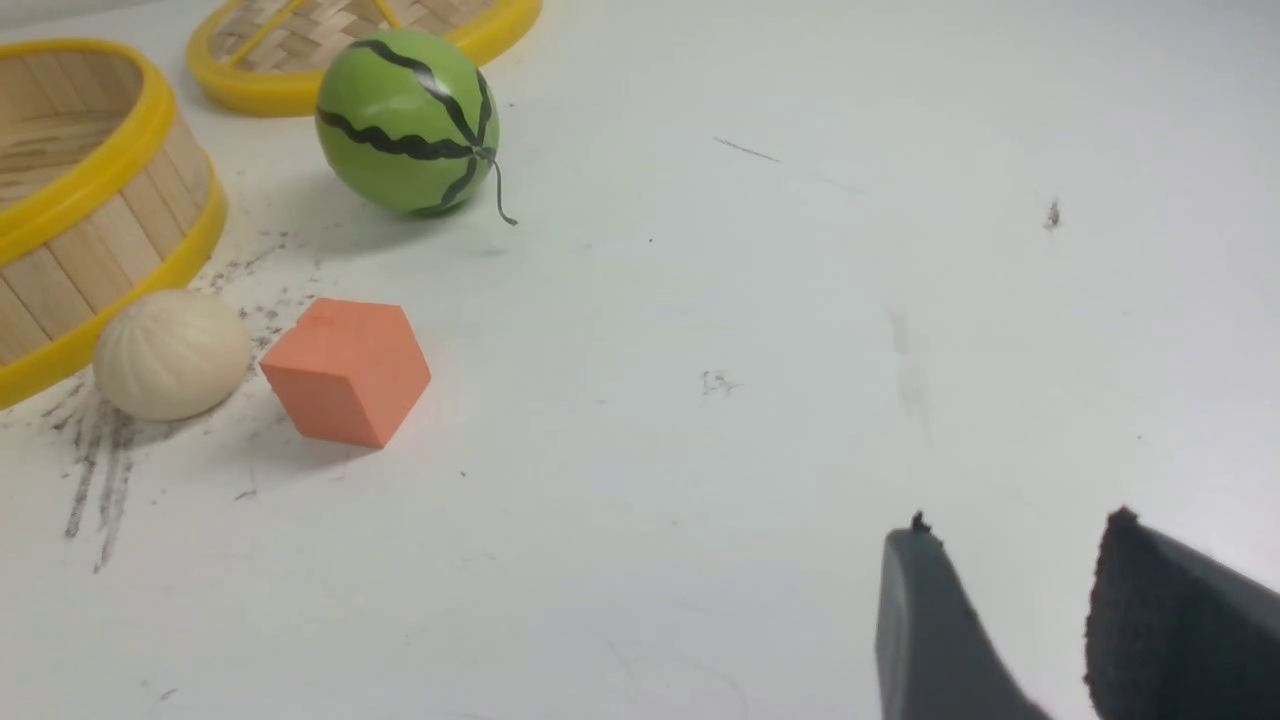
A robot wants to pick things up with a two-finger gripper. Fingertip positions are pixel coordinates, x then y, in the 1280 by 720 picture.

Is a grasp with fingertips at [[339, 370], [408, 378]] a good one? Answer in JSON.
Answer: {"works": false, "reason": "too_narrow"}

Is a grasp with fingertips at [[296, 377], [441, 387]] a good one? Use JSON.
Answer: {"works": true}

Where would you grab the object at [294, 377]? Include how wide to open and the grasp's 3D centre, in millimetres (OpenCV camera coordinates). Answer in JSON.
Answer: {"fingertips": [[236, 436], [480, 355]], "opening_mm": 87, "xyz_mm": [-106, 6, 323]}

